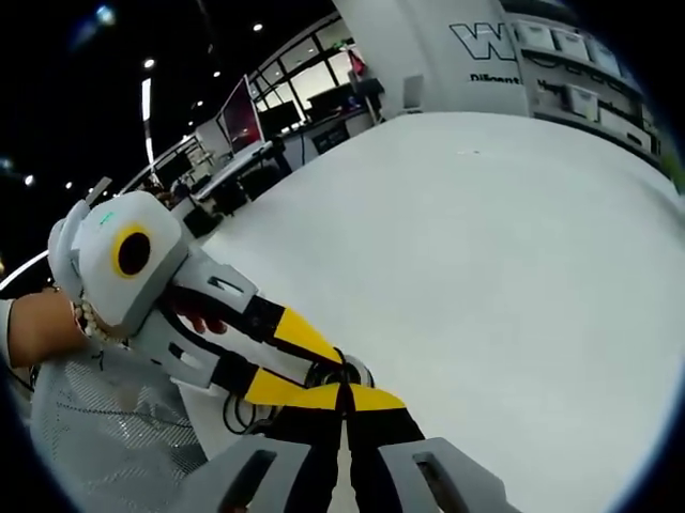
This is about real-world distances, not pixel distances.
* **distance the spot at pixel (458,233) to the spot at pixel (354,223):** 0.130 m.
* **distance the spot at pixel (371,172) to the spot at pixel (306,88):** 3.647 m.
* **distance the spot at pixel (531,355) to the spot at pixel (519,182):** 0.260 m.
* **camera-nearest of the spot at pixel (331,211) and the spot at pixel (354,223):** The spot at pixel (354,223).
